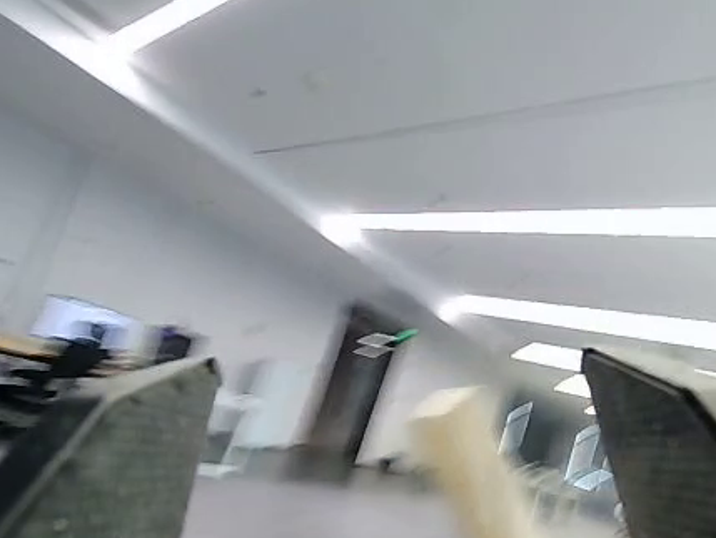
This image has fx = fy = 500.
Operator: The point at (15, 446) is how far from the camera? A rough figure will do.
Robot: About 0.06 meters.
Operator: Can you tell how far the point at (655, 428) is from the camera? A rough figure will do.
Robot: Close to 0.07 meters.
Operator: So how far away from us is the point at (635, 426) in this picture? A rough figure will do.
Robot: 0.07 meters from the camera.
